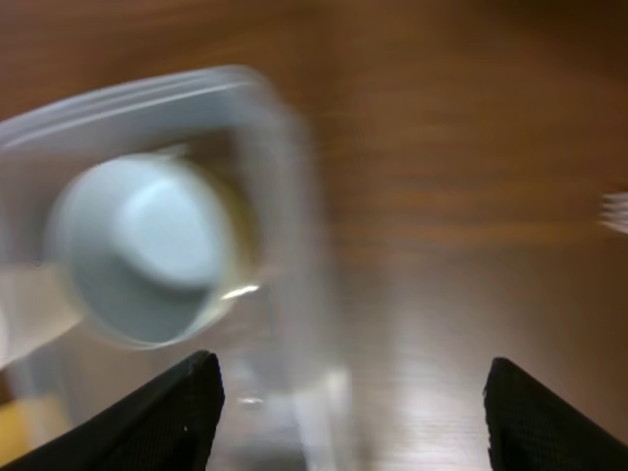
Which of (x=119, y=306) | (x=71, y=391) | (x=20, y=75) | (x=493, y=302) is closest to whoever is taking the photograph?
(x=493, y=302)

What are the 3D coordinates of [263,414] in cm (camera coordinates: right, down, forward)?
(-3.9, 14.0, 33.8)

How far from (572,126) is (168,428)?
0.878 ft

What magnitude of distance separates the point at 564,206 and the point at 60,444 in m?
0.273

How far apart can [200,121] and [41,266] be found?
0.144 m

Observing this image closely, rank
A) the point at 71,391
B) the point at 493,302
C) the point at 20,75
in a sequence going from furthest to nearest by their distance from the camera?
the point at 71,391 → the point at 20,75 → the point at 493,302

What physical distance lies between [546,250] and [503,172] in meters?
0.057

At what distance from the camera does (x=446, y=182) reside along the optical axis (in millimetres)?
271

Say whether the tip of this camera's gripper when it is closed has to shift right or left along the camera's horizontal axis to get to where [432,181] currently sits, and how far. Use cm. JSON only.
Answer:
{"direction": "right", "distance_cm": 7.1}

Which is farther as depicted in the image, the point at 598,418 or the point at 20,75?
the point at 20,75

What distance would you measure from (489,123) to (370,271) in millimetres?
124

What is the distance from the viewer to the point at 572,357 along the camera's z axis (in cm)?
26.4

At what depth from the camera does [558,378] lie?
0.268 metres

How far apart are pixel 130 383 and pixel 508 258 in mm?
320

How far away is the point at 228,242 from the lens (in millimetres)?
293

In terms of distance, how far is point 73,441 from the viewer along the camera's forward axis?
2.57 inches

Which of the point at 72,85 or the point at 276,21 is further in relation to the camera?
the point at 72,85

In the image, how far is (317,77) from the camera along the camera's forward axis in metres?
0.286

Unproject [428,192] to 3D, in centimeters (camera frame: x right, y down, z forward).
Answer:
(7.6, -2.8, 27.6)

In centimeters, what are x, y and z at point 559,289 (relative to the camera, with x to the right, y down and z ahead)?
(15.8, 3.5, 26.0)

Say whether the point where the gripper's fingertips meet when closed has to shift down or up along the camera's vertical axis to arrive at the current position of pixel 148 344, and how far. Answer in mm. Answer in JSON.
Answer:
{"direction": "down", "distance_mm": 35}

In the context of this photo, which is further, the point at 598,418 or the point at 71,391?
the point at 71,391

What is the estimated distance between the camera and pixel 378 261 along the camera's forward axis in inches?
11.51

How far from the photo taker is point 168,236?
0.319 meters

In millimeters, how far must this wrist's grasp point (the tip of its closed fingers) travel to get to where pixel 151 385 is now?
40

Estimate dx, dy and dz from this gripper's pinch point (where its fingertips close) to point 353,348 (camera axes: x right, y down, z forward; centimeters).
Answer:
(2.2, 4.8, 21.3)

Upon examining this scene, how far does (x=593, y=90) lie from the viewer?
0.782 ft
